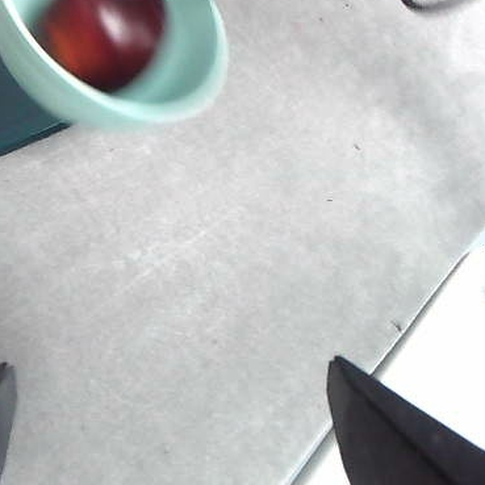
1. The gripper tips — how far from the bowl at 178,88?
0.239 meters
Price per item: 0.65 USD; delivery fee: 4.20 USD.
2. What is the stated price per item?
The stated price per item is 0.65 USD.
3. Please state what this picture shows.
The picture shows a pale teal bowl holding a shiny dark red, rounded object above a grey surface, with dark gripper fingers at the lower edges.
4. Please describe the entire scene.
A grey surface with a few small dark specks fills most of the view, and a white area lies beyond its edge at the lower right. At the upper left, a slightly blurred pale teal bowl contains a glossy dark red, rounded item. Dark gripper fingers are visible at the lower left and lower right.
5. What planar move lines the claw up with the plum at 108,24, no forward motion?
left: 0.037 meters / up: 0.064 meters
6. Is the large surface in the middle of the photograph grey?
Yes, the large surface in the middle is grey.
